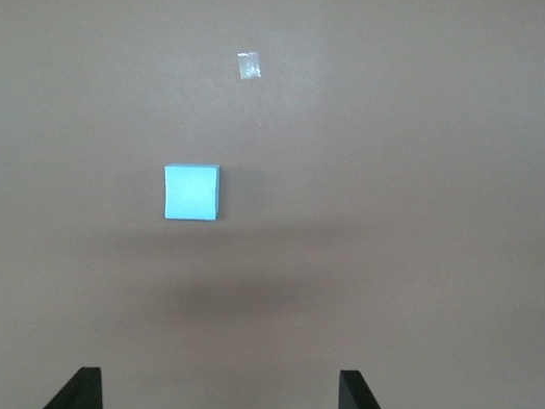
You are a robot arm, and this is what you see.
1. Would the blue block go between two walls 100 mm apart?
yes
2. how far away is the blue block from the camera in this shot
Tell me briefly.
From the lens, the blue block is about 468 mm away.
